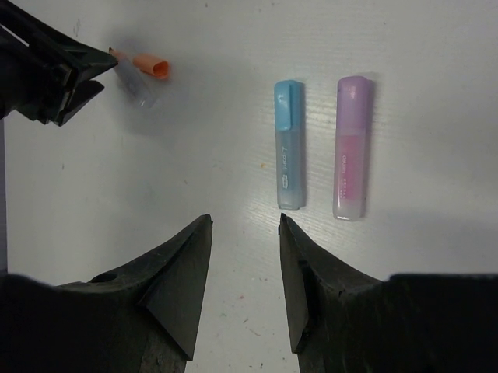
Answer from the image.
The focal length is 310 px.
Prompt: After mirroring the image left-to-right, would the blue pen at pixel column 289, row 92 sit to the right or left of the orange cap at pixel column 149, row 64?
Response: Left.

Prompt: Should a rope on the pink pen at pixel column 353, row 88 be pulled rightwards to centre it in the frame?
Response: No.

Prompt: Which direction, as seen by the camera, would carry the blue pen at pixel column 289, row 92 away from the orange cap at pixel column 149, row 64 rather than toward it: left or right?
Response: Right.

